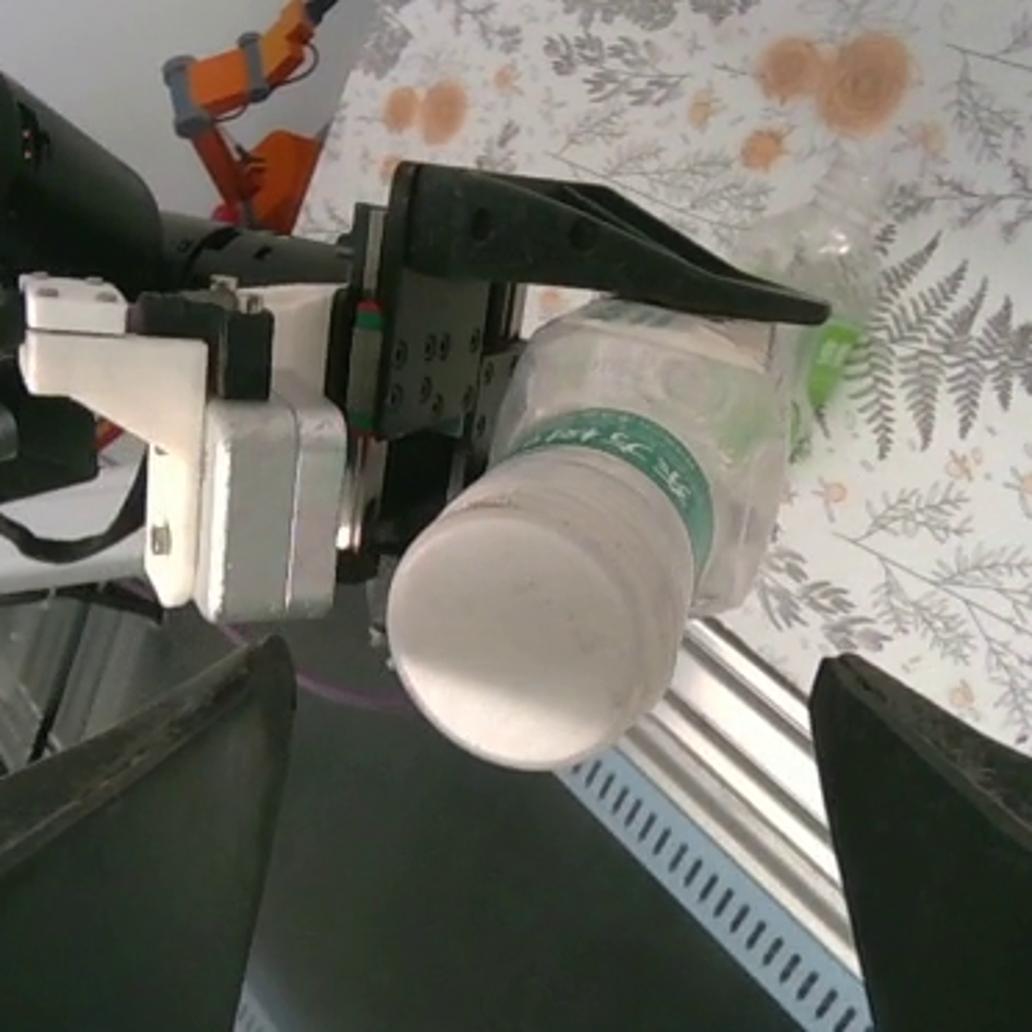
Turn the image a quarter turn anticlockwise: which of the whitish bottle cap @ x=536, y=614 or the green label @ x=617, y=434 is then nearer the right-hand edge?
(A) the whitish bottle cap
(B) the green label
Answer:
(A)
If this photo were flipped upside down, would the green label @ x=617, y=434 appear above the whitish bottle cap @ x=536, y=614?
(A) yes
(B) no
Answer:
(B)
